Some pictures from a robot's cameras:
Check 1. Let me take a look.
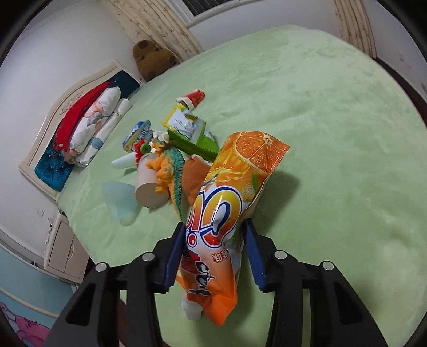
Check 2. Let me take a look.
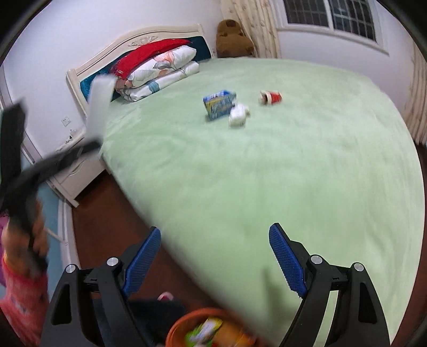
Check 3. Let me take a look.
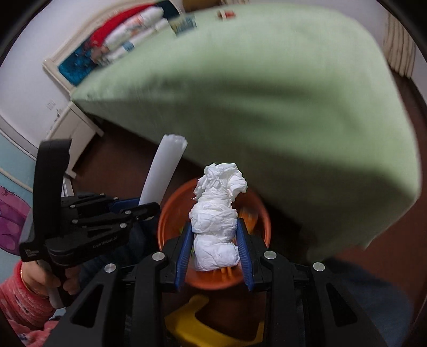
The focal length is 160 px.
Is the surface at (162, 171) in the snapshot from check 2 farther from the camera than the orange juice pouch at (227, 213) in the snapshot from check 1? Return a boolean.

true

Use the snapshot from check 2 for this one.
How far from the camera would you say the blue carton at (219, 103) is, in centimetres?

38.6 cm

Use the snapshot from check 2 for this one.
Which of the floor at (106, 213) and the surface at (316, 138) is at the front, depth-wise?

the surface at (316, 138)

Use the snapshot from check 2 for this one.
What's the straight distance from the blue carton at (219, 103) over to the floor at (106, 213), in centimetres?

110.8 cm

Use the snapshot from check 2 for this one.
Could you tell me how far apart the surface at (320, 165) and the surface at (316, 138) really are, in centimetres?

8.8 cm

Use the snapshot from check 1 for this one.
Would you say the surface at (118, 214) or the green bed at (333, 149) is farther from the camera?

the surface at (118, 214)

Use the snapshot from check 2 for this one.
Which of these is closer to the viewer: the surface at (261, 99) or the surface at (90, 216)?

the surface at (261, 99)

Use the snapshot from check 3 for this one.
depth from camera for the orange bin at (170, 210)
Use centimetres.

37.1 cm

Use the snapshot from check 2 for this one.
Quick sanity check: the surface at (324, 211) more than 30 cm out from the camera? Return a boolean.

false

